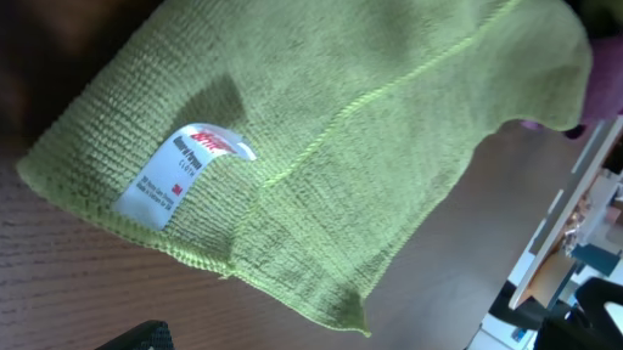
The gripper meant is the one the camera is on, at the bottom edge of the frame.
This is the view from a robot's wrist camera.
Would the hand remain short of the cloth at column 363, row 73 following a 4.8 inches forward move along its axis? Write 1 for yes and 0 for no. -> 0
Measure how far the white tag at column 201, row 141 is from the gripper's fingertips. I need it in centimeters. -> 6.3
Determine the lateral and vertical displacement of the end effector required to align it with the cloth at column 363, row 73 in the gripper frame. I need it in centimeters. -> 0.7 to the right, 4.9 up
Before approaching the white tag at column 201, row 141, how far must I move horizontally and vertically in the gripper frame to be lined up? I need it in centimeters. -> 3.9 to the left, 3.9 up
